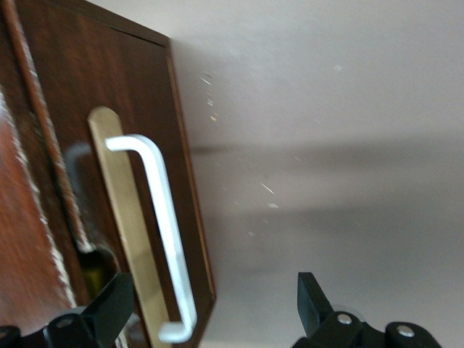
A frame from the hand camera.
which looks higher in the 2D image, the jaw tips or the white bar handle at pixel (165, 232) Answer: In the 2D image, the white bar handle at pixel (165, 232) appears higher than the jaw tips.
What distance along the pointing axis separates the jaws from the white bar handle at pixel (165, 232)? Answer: That'd be 0.034 metres.
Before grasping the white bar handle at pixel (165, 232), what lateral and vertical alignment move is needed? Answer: Needs 0.038 metres to the left and 0.021 metres up to point at the white bar handle at pixel (165, 232).
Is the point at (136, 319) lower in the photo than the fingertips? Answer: Yes.
